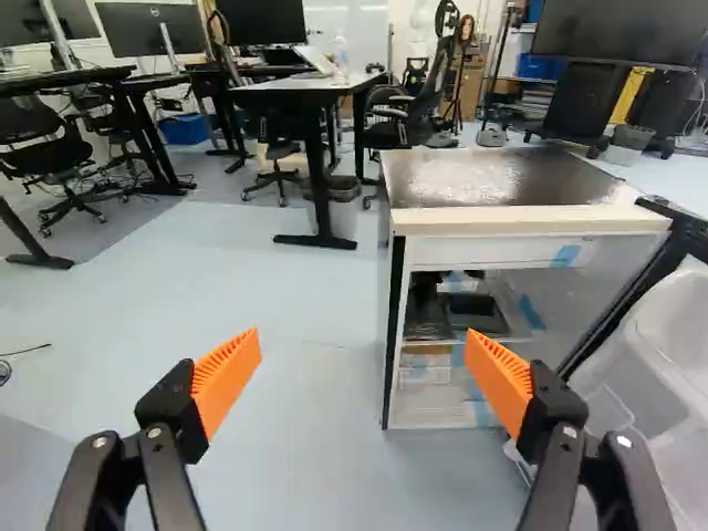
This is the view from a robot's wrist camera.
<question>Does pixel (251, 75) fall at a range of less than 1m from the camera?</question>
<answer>No.</answer>
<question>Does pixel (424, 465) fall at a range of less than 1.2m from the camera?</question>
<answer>Yes.</answer>
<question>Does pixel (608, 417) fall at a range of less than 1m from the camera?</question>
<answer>Yes.</answer>
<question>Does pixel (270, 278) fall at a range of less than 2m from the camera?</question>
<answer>Yes.</answer>
